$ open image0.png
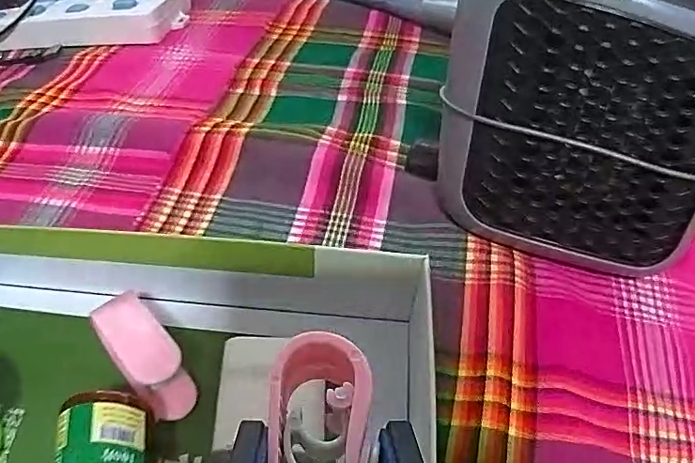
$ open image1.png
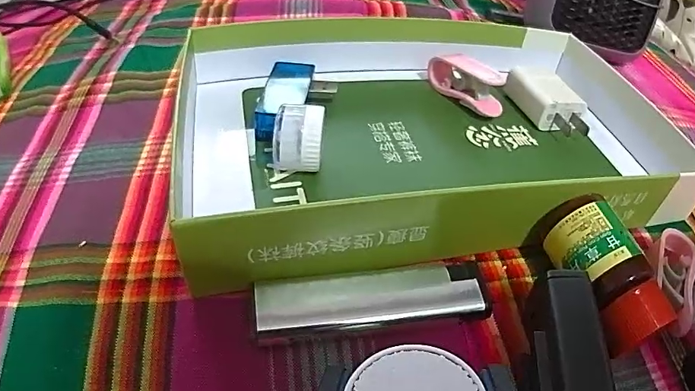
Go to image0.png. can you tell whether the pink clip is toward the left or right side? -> left
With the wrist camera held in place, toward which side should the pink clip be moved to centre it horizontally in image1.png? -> left
